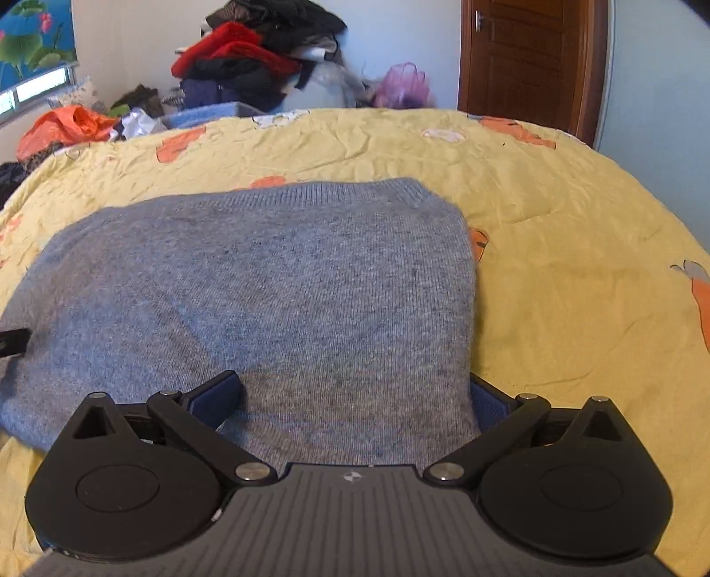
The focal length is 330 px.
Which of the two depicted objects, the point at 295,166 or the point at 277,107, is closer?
the point at 295,166

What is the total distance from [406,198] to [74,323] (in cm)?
26.5

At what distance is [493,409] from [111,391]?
0.18m

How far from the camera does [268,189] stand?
0.28 m

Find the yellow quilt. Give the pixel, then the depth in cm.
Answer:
(554, 213), 25.6 cm

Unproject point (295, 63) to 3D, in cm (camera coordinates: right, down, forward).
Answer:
(-30.3, -124.9, 141.8)

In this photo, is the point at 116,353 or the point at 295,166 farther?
the point at 295,166

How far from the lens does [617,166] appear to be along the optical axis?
14.72 inches

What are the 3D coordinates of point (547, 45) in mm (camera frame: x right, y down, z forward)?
(1237, -1604, 1355)

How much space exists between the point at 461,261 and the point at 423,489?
156mm

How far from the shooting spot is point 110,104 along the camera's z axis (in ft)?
5.72

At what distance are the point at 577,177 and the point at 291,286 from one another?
1.221 ft

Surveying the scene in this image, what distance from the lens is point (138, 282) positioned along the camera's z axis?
19.3 cm

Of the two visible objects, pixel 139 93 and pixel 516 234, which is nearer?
pixel 516 234

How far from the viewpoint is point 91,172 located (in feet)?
1.43

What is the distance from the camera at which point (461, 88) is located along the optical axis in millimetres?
1732

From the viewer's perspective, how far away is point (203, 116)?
28.19 inches

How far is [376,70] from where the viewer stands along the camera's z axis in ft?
5.79
